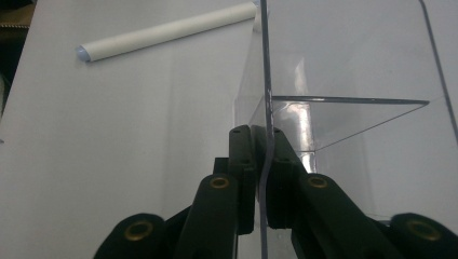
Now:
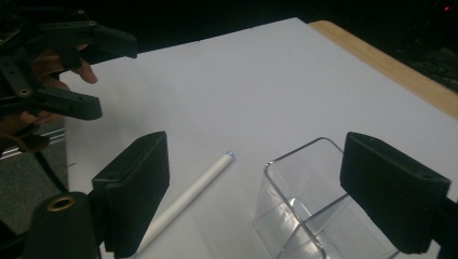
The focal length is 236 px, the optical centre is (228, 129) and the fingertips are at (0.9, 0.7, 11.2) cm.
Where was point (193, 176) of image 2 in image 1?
[199, 11]
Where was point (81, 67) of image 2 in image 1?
out of view
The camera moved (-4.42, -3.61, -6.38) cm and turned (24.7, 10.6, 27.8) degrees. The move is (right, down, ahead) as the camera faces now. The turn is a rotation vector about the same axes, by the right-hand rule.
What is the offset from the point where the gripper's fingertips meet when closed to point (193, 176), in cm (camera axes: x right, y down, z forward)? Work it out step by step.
Match in image 1: (199, 11)
Lens distortion: small
With the camera's turn undone = (199, 11) rotated by (-24.7, -10.6, -27.8) degrees = (132, 150)
Disparity in x = 132 - 193 = -61 px
Pixels from centre = 132 - 228 = -96 px
Depth = (focal length · move right - pixels from centre · move ahead) / disparity = (236 · (-4.42) - (-96) · (-6.38)) / (-61) = (-1043.12 - 612.48) / (-61) = -1655.6 / (-61) = 27.1 cm
Right of the camera = (x - centre x) · depth / focal length = (193 - 228) · 27.1 / 236 = -4.0 cm
Down from the camera = (y - centre y) · depth / focal length = (176 - 129) · 27.1 / 236 = 5.4 cm
Offset = (right, down, depth) - fingertips = (-4.0, 5.4, 27.1) - (0.9, 0.7, 11.2) = (-4.9, 4.7, 15.9) cm
Is that point where the fingertips would close? no
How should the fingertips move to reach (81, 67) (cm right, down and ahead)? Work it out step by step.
Match in image 1: out of view, so can't triangulate
Estimated depth ≈ 24.9 cm
Right of the camera ≈ -15.7 cm
Down from the camera ≈ -6.6 cm
Offset = (right, down, depth) - fingertips = (-15.7, -6.6, 24.9) - (0.9, 0.7, 11.2) = (-16.6, -7.3, 13.7) cm
Is that point where the fingertips would close? no
